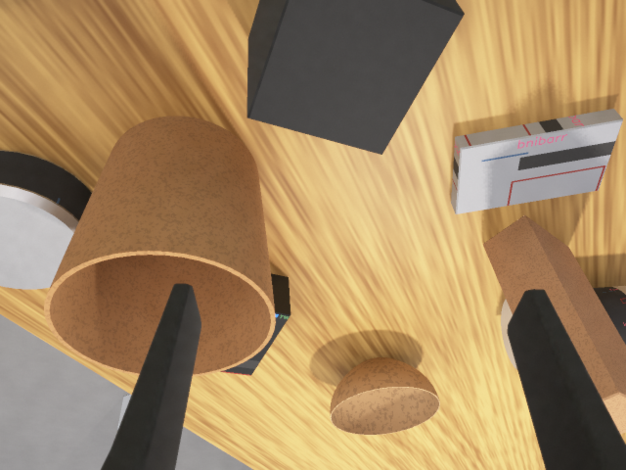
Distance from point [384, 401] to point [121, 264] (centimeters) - 32.0 cm
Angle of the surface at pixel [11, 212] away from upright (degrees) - 90 degrees
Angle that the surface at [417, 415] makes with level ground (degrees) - 80 degrees
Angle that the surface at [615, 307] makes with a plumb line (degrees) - 5 degrees
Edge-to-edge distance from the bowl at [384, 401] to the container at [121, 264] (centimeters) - 18.7 cm
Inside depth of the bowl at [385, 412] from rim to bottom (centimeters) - 4.0 cm
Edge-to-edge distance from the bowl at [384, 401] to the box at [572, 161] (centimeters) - 17.1 cm
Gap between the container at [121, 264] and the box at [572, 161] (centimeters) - 11.5 cm
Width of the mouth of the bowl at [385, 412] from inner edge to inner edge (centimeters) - 9.8 cm
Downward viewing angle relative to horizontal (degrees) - 43 degrees
